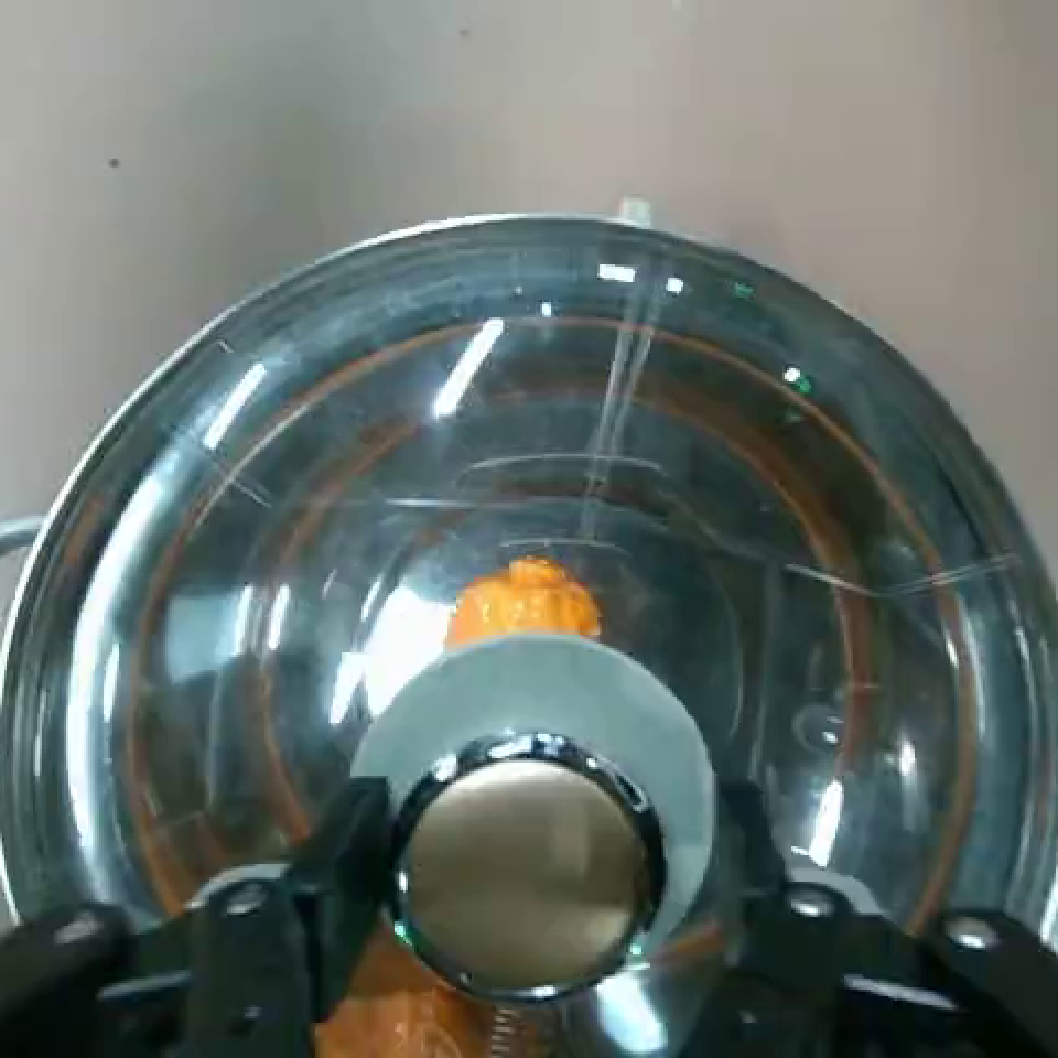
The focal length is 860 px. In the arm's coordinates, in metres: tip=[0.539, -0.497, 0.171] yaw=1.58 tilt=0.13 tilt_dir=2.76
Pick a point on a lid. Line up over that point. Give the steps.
Lid: at (613, 402)
Where the gripper would land: (555, 818)
Error right in the picture ≈ 0.014 m
Error up in the picture ≈ 0.086 m
Picture right, in the arm's axes = (cos(yaw), sin(yaw)) = (cos(1.58), sin(1.58)) = (-0.009, 1.000)
Picture up, in the arm's axes = (-sin(yaw), cos(yaw)) = (-1.000, -0.009)
Move = error right × picture right + error up × picture up = 0.014 × (-0.009, 1.000) + 0.086 × (-1.000, -0.009) = (-0.086, 0.013) m
New position = tip + move = (0.539, -0.497) + (-0.086, 0.013) = (0.453, -0.484) m
Distance to move = √((-0.086)² + 0.013²) = 0.087 m
Lined up before the move (within 0.02 m)? 0.087 ≥ 0.02, so no
